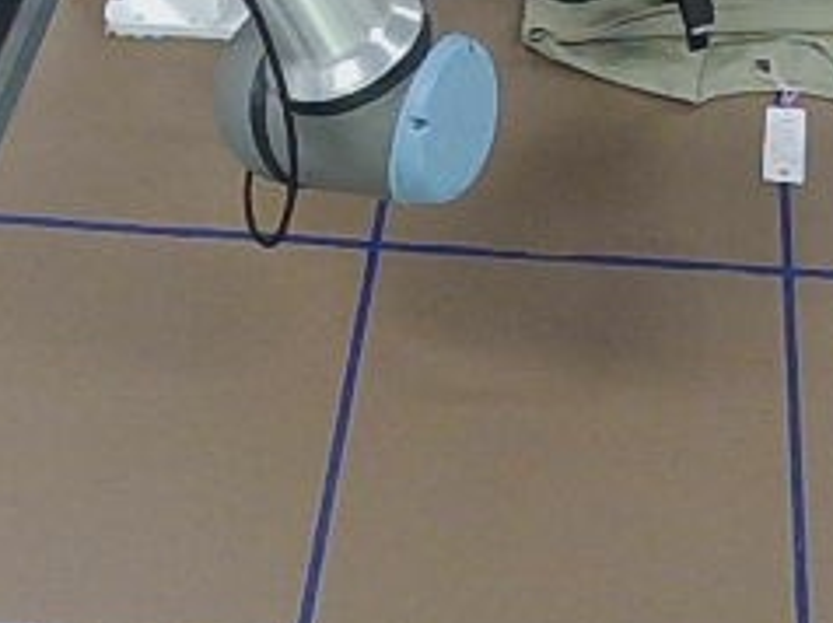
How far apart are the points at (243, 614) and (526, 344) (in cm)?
34.2
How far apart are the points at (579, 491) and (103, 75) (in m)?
0.70
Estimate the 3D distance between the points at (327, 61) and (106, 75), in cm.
65.1
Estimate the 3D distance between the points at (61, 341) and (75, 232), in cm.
12.7
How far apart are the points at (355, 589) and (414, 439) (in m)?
0.14
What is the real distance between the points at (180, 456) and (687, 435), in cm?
44.1
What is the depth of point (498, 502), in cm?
109.6
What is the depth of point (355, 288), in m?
1.22
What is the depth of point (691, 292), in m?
1.22
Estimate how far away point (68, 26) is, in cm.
141.8
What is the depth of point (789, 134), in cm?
133.7
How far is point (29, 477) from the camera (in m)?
1.11
